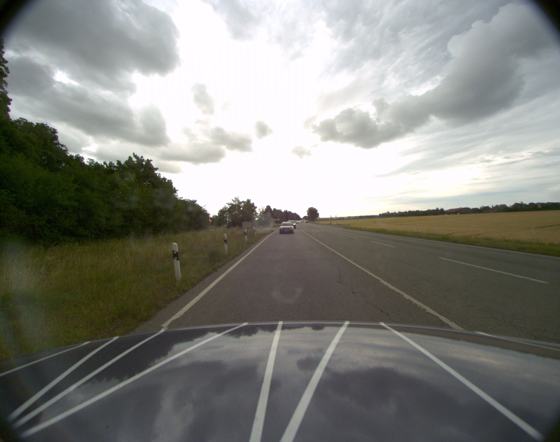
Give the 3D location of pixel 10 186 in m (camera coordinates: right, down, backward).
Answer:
(-13.92, -1.88, -10.13)

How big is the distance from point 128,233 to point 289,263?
53.4 feet

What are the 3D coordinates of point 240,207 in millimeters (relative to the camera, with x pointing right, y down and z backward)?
(-12424, -4874, -60590)

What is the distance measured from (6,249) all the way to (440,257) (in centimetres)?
1923

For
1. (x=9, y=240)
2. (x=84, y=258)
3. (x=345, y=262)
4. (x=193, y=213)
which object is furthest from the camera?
(x=193, y=213)

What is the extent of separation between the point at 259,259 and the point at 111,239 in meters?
13.7

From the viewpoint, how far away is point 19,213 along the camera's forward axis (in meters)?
9.54

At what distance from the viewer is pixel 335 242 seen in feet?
46.0

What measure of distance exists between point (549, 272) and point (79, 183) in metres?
24.3

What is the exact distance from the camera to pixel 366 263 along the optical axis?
7.35 m

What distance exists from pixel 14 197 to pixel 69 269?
6.70m

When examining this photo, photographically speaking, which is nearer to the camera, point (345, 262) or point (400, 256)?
point (345, 262)

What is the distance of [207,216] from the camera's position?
28989mm

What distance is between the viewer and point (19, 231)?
10466 millimetres

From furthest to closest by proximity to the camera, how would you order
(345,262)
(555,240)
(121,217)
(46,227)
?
1. (121,217)
2. (555,240)
3. (46,227)
4. (345,262)

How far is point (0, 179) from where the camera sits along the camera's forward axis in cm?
910

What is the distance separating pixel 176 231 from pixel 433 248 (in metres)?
24.5

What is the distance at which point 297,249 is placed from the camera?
11.1 meters

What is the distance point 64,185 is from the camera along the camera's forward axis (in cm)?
1102

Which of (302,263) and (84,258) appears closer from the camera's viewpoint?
(302,263)

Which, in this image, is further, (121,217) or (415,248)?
(121,217)

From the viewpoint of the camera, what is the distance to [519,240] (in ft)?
39.9

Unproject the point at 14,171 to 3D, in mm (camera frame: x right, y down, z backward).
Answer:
(-12675, -2446, -9348)
